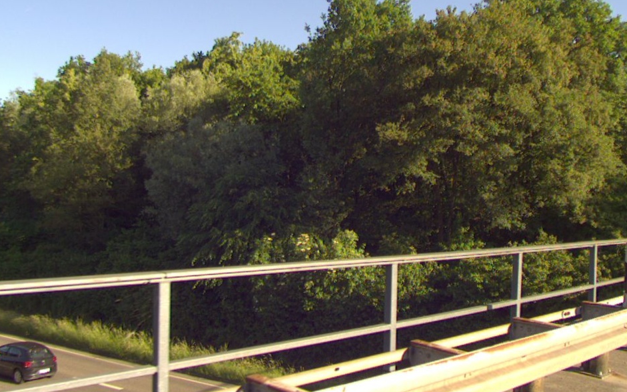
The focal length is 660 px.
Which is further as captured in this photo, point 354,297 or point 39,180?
point 39,180

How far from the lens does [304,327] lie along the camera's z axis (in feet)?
103

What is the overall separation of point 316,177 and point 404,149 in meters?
6.66

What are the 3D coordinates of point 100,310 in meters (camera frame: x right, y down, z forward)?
(-12.65, 6.55, 38.57)

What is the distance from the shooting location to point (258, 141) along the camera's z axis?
41.5 metres

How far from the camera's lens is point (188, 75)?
4845cm

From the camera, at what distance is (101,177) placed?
4101 cm

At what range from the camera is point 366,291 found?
1156 inches

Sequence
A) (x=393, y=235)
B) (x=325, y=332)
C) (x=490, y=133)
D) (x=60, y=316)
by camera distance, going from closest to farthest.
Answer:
(x=490, y=133) < (x=325, y=332) < (x=393, y=235) < (x=60, y=316)

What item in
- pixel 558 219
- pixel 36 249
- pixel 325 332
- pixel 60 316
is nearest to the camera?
pixel 325 332

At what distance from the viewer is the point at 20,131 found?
179 ft

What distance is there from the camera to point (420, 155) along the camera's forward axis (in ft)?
96.7

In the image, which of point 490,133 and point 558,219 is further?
point 558,219

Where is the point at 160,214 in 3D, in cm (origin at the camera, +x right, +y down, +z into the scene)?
(-908, 104, 3882)

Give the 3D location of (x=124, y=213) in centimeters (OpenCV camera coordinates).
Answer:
(-1398, 118, 4789)

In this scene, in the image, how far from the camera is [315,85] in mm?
31522

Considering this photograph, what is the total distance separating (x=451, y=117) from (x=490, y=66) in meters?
2.57

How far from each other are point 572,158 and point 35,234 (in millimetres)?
38319

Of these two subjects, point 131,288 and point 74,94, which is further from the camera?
point 74,94

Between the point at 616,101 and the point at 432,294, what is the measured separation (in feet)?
58.9

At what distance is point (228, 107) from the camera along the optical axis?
45547 millimetres

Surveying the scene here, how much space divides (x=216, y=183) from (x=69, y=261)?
12.6 m

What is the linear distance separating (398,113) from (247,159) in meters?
9.98
